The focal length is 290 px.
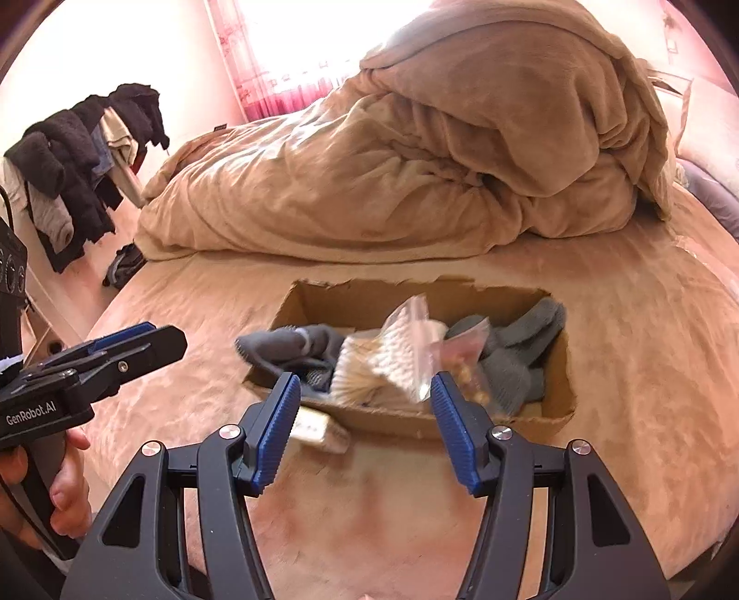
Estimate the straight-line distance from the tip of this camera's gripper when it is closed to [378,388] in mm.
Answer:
77

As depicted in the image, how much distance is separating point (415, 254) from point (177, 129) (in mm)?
2344

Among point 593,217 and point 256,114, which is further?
point 256,114

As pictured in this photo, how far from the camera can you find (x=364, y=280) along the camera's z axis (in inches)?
10.44

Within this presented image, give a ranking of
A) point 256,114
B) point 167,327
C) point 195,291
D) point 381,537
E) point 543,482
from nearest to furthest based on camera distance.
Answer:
point 543,482 → point 167,327 → point 381,537 → point 195,291 → point 256,114

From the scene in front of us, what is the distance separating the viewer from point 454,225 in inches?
14.48

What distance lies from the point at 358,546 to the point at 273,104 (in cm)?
306.0

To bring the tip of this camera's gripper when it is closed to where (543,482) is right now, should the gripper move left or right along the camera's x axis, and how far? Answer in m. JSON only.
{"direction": "right", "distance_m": 0.054}

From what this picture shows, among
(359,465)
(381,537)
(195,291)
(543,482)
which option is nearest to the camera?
(543,482)

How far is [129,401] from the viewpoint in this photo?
0.291 meters

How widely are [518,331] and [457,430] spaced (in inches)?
6.50

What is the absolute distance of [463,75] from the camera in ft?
0.648

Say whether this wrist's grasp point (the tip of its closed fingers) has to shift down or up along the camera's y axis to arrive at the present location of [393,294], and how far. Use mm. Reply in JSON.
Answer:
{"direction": "up", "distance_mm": 44}

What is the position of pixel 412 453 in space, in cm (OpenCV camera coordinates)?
(3.8, 12.3, 20.8)

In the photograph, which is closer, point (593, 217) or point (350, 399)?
point (350, 399)

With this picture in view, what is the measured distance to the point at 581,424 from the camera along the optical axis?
0.586ft

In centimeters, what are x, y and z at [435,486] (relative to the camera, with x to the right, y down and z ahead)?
(5.4, 14.3, 18.4)

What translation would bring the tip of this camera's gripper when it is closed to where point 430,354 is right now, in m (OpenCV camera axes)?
(0.045, 0.000, 0.066)

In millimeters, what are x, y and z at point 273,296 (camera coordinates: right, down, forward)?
(-132, -10, 392)

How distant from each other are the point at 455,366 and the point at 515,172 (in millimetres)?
266

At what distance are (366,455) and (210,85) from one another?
3.016m

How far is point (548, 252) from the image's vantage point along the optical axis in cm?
34.5

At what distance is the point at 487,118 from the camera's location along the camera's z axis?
22.8 cm

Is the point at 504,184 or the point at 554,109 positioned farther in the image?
the point at 504,184

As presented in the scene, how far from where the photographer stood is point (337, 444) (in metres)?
0.202

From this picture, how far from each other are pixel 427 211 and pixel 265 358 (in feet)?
0.898

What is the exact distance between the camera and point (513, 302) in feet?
0.754
